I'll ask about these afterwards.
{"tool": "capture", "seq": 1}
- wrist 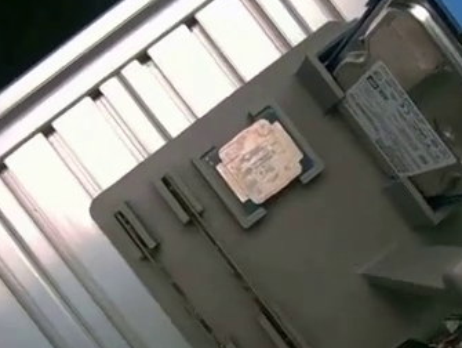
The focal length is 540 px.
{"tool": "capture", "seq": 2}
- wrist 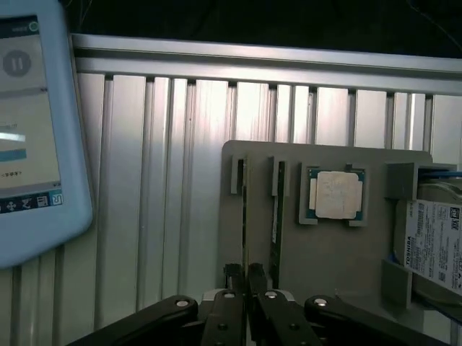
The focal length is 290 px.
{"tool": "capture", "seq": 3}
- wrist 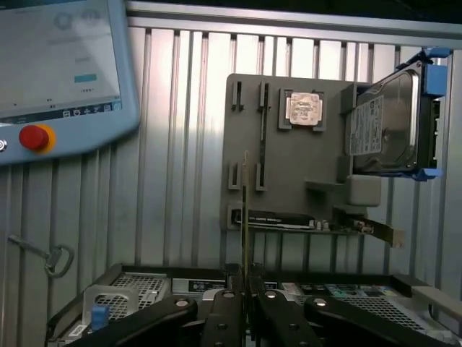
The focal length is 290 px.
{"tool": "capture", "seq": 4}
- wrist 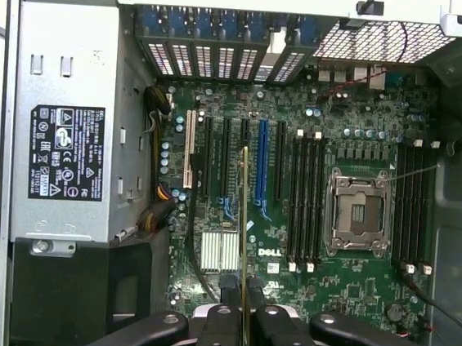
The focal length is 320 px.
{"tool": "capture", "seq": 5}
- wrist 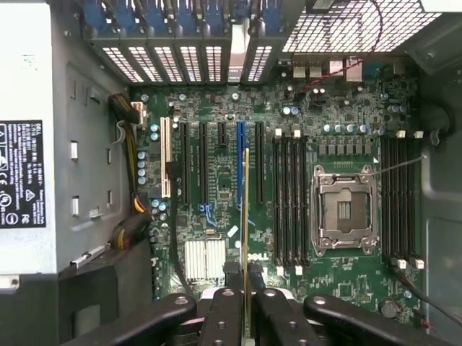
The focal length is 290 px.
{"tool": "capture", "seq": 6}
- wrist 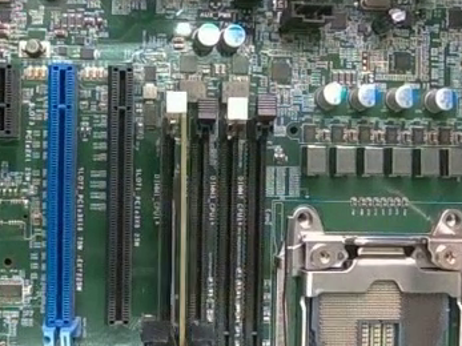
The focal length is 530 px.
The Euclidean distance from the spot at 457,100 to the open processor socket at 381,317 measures 86 millimeters.
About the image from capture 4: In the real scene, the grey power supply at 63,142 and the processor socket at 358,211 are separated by 313 millimeters, point to point.
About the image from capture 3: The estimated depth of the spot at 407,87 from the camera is 261 millimeters.
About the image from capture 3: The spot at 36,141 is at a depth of 332 millimeters.
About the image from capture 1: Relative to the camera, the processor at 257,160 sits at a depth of 343 millimeters.
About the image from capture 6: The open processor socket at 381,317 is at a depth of 203 millimeters.
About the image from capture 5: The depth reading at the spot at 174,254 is 313 millimeters.
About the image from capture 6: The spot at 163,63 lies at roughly 189 millimeters from the camera.
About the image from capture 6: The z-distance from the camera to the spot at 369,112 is 203 millimeters.
